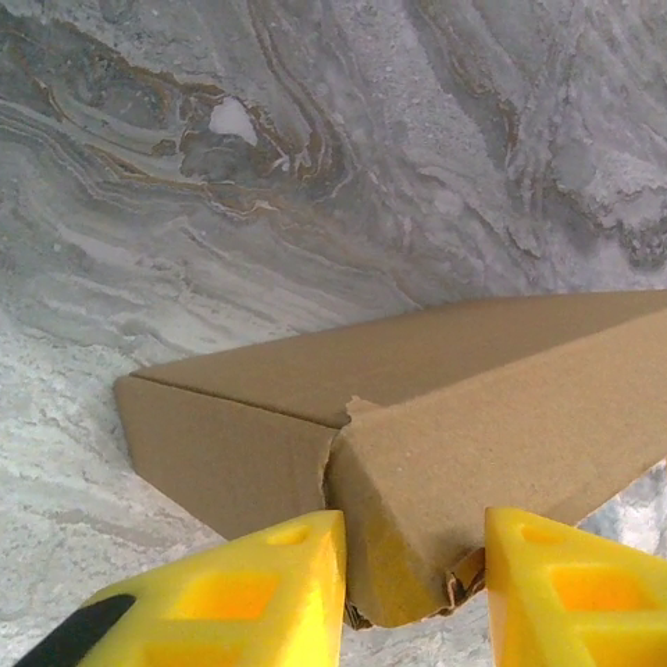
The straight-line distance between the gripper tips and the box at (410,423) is 2.1 centimeters.
